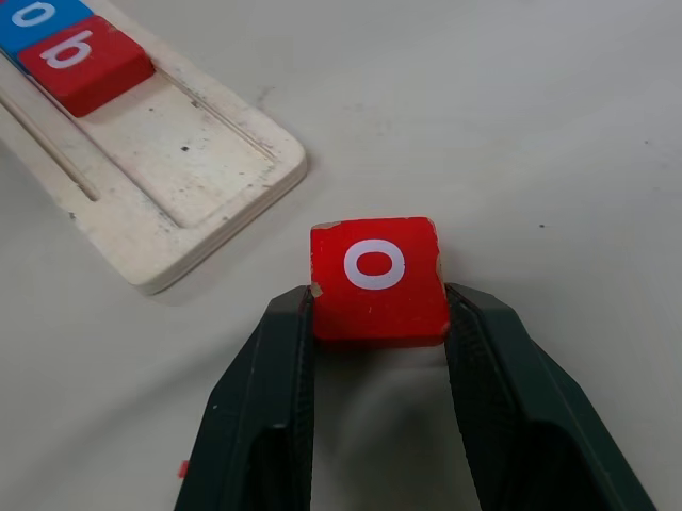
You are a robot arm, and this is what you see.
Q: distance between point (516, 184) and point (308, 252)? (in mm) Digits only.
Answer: 60
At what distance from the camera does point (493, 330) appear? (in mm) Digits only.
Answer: 72
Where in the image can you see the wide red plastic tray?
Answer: Not in the image.
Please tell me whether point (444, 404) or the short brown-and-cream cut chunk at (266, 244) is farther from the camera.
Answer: Can't see any short brown-and-cream cut chunk.
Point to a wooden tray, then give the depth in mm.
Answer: (182, 181), 120 mm
